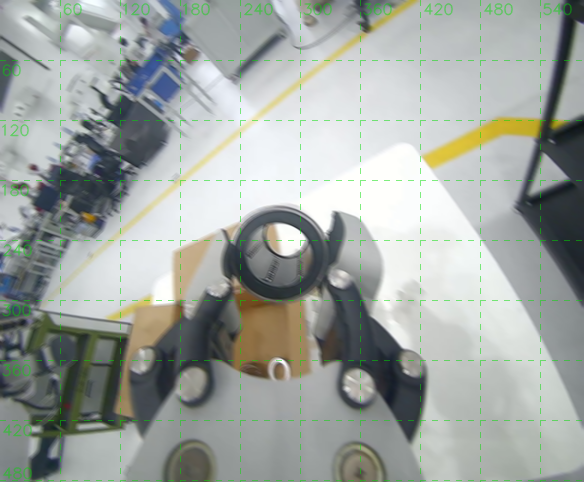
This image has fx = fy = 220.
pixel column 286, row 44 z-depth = 2.55 m
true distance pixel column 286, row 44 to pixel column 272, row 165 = 2.00 m
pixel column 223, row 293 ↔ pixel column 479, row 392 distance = 0.42 m
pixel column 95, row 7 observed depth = 3.33 m
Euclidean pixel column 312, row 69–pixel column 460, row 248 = 2.33 m
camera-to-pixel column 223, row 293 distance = 0.08 m
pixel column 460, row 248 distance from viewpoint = 0.37 m
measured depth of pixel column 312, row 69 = 2.00 m
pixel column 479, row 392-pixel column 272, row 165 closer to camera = Pixel column 479, row 392
